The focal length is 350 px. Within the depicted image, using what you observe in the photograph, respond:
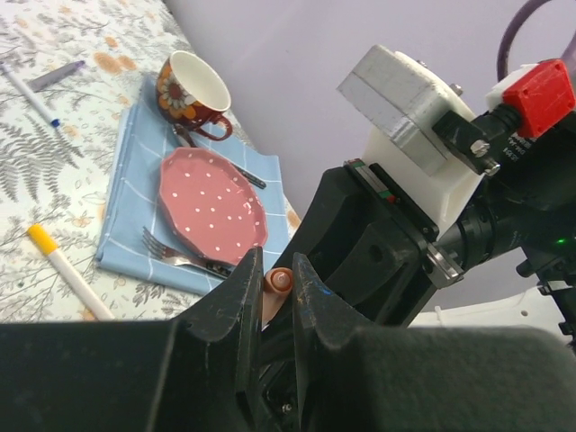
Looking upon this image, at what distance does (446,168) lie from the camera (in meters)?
0.14

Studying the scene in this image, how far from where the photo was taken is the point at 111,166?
434 millimetres

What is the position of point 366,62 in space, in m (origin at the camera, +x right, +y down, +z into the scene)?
(0.032, -0.059, 0.133)

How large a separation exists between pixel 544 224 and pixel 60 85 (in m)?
0.52

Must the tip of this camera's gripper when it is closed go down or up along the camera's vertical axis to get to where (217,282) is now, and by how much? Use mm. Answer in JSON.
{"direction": "down", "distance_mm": 65}

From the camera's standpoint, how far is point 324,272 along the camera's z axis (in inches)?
7.81

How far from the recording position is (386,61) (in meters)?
0.13

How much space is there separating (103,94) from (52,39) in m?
0.09

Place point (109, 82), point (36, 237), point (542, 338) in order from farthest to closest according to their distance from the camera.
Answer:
1. point (109, 82)
2. point (36, 237)
3. point (542, 338)

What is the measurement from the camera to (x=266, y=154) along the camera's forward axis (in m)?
0.77

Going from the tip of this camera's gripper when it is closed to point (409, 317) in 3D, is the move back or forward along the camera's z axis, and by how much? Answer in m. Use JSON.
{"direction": "forward", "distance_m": 0.038}

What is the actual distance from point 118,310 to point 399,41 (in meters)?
0.60

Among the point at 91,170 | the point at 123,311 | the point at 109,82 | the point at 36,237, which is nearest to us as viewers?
the point at 36,237

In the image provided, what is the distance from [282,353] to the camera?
19.7cm

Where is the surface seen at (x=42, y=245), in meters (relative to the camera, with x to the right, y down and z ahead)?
(-0.222, 0.024, 0.326)

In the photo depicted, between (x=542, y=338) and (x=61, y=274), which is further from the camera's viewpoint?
(x=61, y=274)

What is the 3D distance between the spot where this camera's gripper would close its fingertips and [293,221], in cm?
55.6

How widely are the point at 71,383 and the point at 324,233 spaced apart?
0.15 metres

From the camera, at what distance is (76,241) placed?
35.9 centimetres

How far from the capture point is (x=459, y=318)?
0.43 meters

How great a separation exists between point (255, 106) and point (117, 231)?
466 millimetres

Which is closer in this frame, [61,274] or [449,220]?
[449,220]

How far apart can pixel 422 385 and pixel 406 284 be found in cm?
14.3

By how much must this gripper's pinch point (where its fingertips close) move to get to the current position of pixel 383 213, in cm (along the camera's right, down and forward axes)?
(4.8, -2.1, 1.1)

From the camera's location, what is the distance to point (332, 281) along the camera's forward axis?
0.566 ft

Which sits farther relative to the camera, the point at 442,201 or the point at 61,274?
the point at 61,274

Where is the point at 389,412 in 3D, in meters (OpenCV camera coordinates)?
(0.009, 0.016, 0.029)
